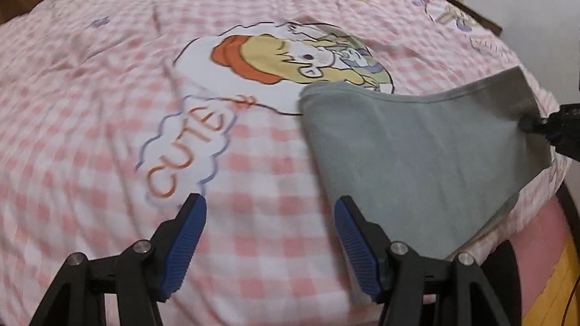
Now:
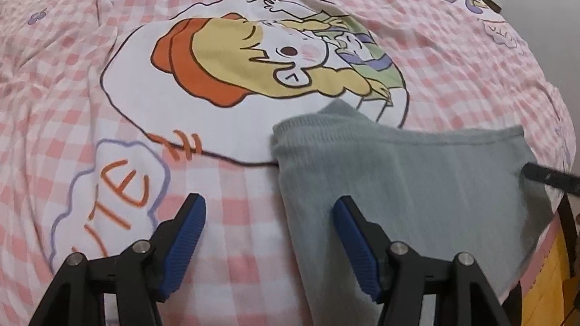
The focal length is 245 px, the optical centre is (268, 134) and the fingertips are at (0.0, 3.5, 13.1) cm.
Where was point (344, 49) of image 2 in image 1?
[346, 58]
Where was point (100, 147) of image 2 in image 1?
[186, 100]
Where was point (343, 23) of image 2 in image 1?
[346, 41]
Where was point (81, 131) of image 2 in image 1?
[165, 94]
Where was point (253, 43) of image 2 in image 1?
[283, 51]
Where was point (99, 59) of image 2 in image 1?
[169, 55]
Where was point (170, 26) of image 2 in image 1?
[221, 40]
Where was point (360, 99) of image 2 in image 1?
[356, 86]
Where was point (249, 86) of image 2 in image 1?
[282, 75]
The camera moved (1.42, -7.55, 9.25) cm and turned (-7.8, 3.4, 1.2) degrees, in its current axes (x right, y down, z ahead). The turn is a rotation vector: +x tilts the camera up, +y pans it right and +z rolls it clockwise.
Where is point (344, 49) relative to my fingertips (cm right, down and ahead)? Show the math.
Match in image 1: (346, 58)
Lens distortion: too large to triangulate
Depth by eye ≈ 25.0 cm
Right of the camera ≈ 8.3 cm
Down from the camera ≈ -9.4 cm
Offset = (right, down, depth) − fingertips = (8.3, -9.4, 25.0) − (0.0, 3.5, 13.1) = (8.3, -12.9, 11.9) cm
Is that point where the fingertips would close? no
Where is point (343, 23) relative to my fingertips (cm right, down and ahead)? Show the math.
Match in image 1: (346, 41)
Lens distortion: large, but it mostly cancels out here
Without the rotation = (346, 41) rotated by (7.8, -3.4, -1.2) degrees = (332, 1)
Parallax in y = 1 − 23 = -22 px
Pixels from centre = 1 − 134 = -133 px
Depth = (focal length × move down − pixels from centre × move ahead) ÷ parallax = (245 × (-7.55) − (-133) × 9.25) ÷ (-22) = (-1849.75 − (-1230.25)) ÷ (-22) = -619.5 ÷ (-22) = 28.2 cm
Right of the camera ≈ 9.6 cm
Down from the camera ≈ -14.4 cm
Offset = (right, down, depth) − fingertips = (9.6, -14.4, 28.2) − (0.0, 3.5, 13.1) = (9.6, -17.9, 15.1) cm
Is that point where the fingertips would close? no
